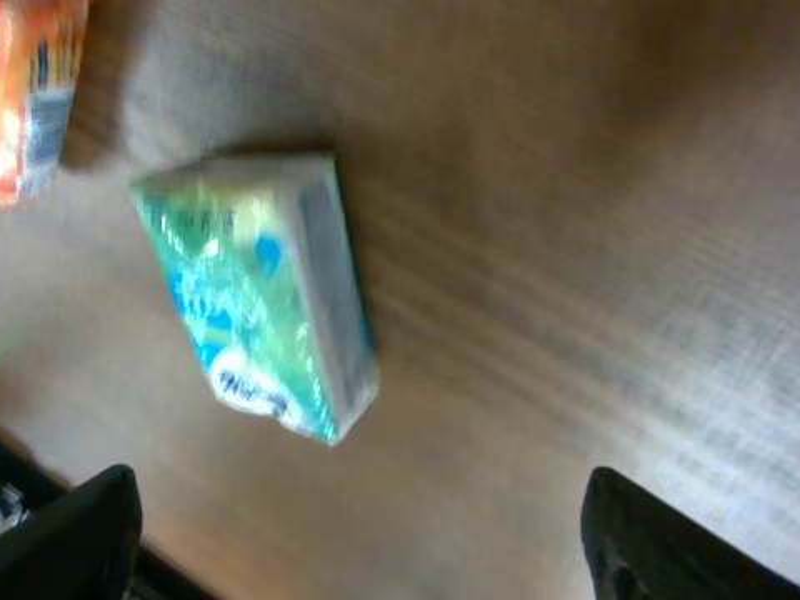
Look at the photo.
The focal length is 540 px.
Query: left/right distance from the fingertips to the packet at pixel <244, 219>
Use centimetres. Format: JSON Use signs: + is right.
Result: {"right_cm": -2.4}
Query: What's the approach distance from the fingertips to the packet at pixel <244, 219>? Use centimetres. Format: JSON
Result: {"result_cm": 4.3}
